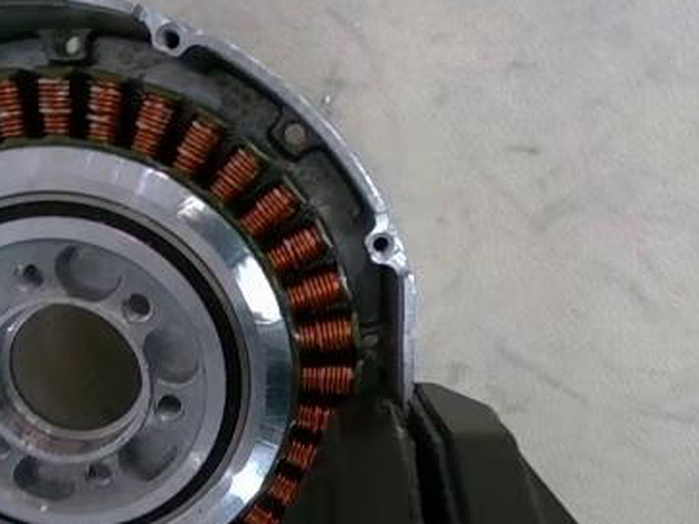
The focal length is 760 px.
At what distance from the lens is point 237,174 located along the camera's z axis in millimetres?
98

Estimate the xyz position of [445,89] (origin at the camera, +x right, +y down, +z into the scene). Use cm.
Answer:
(1.4, -2.6, 11.9)

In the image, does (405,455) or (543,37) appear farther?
(543,37)

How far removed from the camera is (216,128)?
9.7 cm

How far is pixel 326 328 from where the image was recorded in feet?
0.331

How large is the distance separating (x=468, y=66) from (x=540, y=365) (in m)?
0.049

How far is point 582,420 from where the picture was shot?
12.6 cm

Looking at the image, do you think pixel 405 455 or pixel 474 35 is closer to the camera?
pixel 405 455

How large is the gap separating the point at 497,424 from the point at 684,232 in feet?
0.195

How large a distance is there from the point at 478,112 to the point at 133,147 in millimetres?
53

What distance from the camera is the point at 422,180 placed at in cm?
12.1

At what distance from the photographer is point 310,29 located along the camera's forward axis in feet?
0.390

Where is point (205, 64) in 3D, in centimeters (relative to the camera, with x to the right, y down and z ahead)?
(-1.9, -2.5, 9.9)

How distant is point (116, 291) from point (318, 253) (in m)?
0.027

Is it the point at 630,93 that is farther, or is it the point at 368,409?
the point at 630,93

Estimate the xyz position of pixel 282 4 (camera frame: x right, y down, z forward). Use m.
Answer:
(-0.010, -0.039, 0.119)

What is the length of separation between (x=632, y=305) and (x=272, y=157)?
63mm

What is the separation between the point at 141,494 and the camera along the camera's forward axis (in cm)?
10.2

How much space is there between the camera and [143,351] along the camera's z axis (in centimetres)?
10.0

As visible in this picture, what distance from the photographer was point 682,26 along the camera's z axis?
0.115m

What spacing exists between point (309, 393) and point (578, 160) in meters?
0.055
